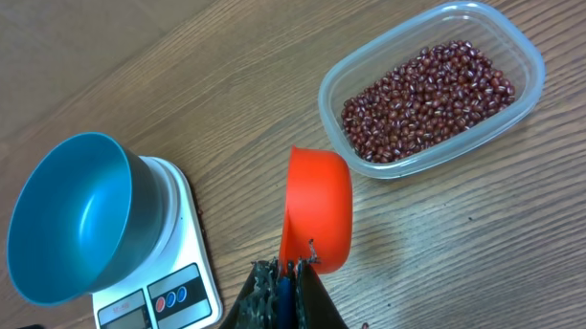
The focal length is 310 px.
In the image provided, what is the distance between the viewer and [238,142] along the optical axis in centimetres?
37.9

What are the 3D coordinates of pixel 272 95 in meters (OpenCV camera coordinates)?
(-0.025, -0.085, 0.383)

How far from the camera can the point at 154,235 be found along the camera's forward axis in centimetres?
31.4

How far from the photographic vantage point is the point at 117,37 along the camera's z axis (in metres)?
0.481

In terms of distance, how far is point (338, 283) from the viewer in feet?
0.949

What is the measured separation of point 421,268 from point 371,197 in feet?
0.248

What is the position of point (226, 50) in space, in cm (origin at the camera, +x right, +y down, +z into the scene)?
(-9.3, -16.1, 43.7)

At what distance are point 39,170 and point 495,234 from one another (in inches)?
17.95

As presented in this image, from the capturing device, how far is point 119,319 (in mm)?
339

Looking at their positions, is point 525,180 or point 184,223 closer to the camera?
point 525,180

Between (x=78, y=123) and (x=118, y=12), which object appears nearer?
(x=118, y=12)

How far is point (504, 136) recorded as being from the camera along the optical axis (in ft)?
0.909

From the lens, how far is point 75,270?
33.7 centimetres

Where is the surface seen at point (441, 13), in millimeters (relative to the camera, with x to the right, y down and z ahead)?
(124, -125, 257)

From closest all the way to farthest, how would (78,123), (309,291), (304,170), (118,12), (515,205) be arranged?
1. (309,291)
2. (304,170)
3. (515,205)
4. (118,12)
5. (78,123)

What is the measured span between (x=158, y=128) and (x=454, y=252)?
1.281ft

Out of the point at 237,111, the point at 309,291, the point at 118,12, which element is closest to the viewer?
the point at 309,291

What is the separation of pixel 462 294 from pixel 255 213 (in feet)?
0.681

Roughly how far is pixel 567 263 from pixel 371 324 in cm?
15.8

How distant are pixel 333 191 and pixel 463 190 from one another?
0.661 feet

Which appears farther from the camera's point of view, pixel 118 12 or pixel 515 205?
pixel 118 12

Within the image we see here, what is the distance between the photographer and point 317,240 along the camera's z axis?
0.122m

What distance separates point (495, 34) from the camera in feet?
0.798
